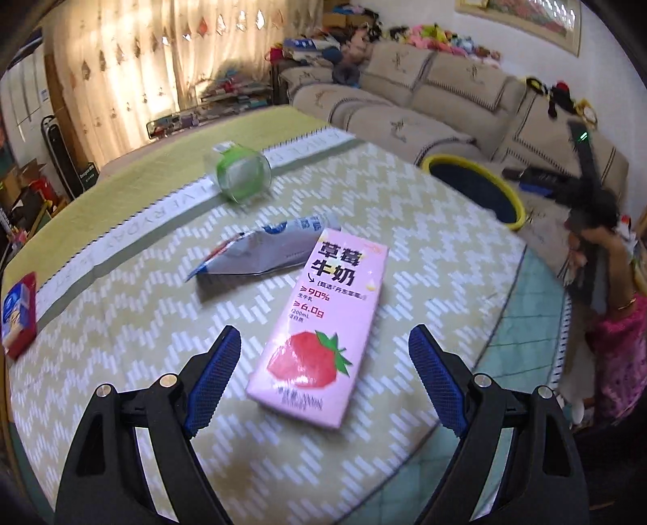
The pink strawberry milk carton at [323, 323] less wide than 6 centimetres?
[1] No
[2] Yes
[2]
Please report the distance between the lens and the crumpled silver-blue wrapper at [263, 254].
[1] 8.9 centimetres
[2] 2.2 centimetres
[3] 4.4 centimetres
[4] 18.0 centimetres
[4]
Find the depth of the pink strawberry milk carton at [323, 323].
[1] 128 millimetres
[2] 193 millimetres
[1]
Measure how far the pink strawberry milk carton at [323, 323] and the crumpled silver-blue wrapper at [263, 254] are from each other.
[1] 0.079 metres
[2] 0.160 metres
[1]
